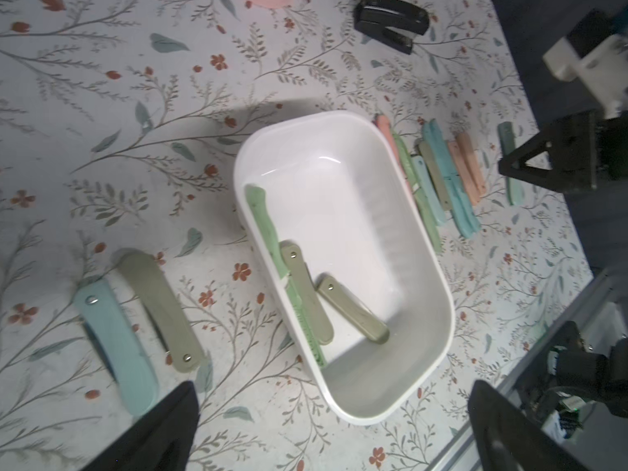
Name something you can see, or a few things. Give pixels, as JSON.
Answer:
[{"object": "long green fruit knife", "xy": [274, 256]}]

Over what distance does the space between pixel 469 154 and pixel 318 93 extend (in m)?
0.264

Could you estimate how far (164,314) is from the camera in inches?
8.92

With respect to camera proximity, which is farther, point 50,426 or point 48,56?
point 48,56

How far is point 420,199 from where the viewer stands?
0.368 m

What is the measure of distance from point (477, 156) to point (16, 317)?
0.565m

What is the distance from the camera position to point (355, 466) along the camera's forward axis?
0.273 m

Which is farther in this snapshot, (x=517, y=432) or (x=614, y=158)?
(x=614, y=158)

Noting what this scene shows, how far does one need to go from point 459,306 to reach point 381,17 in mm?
382

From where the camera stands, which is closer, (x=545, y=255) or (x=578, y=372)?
(x=578, y=372)

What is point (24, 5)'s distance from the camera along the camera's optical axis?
0.235m

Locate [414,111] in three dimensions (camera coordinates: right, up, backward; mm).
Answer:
(150, 172, -402)

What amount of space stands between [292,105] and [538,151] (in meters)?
0.271

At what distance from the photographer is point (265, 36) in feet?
1.052

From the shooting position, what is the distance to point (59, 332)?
0.208 meters

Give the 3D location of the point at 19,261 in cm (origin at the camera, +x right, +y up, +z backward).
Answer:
(-20.4, -1.7, -20.7)

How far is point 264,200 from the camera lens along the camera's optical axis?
0.892 ft

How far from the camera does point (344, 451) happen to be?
0.891 feet
